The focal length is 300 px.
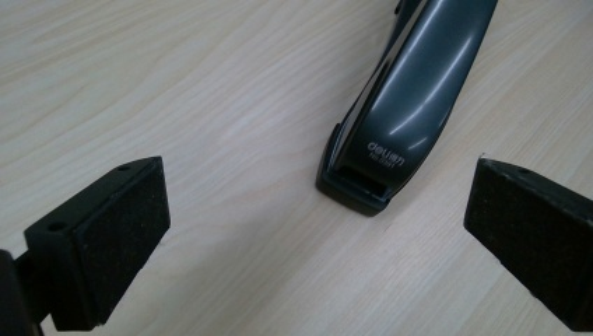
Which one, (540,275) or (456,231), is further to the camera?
(456,231)

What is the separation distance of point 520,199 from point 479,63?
0.237 metres

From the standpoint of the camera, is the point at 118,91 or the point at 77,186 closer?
the point at 77,186

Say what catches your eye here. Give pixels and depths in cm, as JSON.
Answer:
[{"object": "stapler", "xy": [395, 119], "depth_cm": 15.9}]

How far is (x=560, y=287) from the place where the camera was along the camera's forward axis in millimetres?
66

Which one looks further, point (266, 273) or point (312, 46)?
point (312, 46)

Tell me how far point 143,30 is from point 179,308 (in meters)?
0.188

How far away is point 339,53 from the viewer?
9.44 inches

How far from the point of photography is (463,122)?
23.9 centimetres

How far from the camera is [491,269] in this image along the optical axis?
201mm

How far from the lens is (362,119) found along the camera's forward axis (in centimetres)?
16.1

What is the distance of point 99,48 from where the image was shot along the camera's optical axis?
0.205 m

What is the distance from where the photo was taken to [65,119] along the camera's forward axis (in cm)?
18.5

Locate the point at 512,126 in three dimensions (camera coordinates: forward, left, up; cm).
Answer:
(24.5, -17.6, 3.4)

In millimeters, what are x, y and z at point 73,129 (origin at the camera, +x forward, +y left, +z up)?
(184, 136, 24)

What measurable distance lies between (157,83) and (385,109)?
15.0cm

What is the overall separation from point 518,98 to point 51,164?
346 mm

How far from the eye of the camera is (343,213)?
0.643 ft
